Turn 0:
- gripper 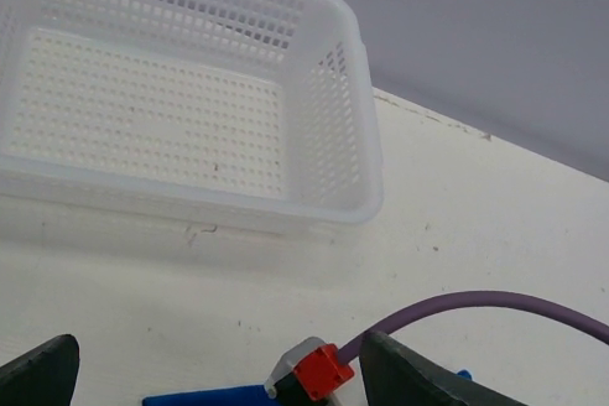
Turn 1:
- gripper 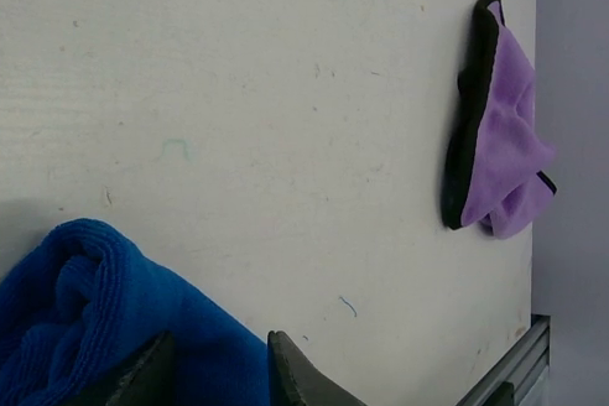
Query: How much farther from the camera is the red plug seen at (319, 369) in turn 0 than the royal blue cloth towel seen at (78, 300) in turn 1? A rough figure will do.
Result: 77mm
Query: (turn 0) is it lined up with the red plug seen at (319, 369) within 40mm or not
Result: no
